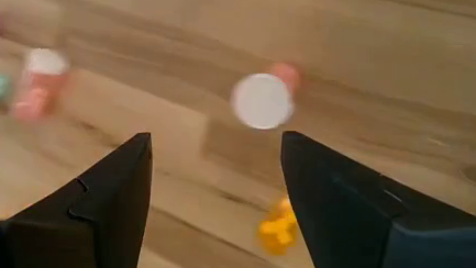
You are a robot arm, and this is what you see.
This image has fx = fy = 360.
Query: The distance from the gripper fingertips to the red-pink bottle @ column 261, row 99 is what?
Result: Approximately 6.9 cm.
